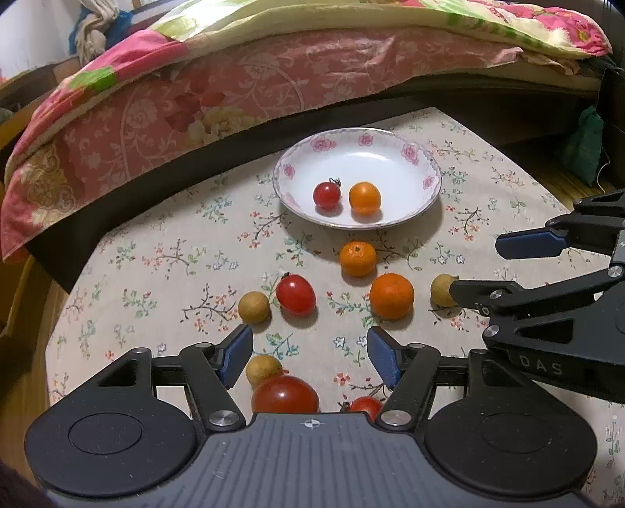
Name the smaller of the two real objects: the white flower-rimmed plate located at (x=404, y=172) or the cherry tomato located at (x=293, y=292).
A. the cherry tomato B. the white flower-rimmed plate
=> A
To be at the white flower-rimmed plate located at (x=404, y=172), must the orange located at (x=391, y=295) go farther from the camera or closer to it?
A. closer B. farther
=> B
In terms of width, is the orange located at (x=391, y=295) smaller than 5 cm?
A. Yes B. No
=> A
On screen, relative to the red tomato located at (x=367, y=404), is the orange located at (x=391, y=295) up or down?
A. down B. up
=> B
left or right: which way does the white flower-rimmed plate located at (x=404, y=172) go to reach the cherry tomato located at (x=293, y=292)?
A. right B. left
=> B
